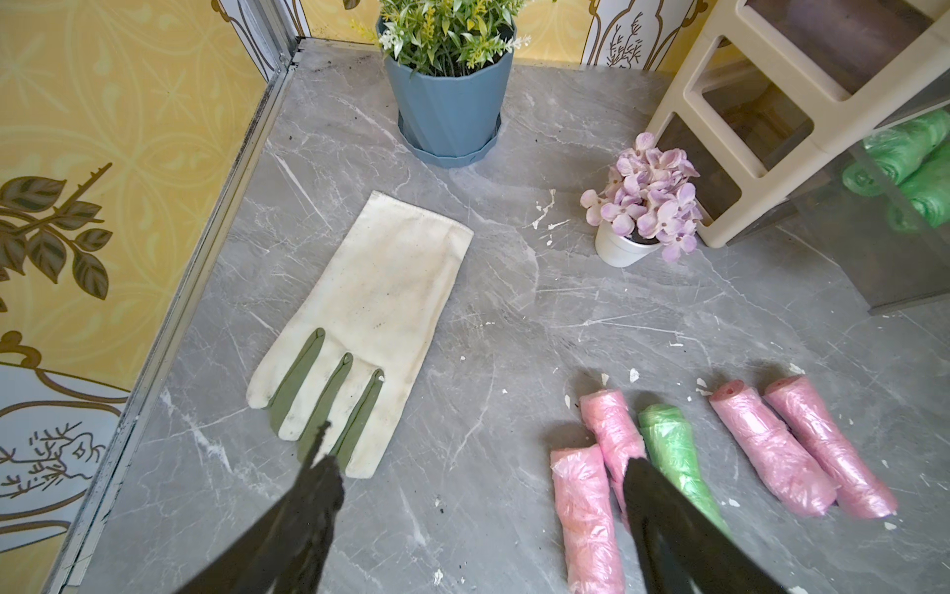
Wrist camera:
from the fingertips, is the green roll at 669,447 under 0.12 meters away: No.
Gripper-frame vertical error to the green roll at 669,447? Down: 0.146 meters.
